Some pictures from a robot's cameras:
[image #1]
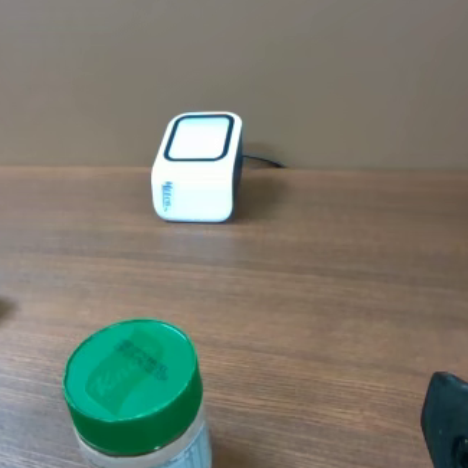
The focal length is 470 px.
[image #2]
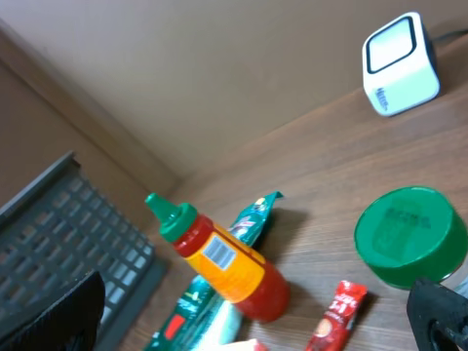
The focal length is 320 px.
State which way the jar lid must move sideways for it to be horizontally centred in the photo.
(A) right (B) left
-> (B)
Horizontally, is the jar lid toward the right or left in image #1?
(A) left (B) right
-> (A)
